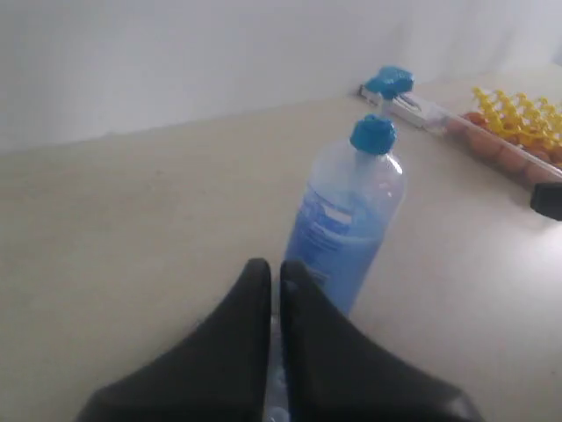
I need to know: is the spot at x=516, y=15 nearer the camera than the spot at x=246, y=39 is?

No

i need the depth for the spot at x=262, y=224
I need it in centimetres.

About 54.1 centimeters

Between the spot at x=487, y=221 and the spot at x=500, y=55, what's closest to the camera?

The spot at x=487, y=221

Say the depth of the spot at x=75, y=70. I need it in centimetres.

About 51.9 centimeters

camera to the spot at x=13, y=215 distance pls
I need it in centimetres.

About 49.1 centimeters

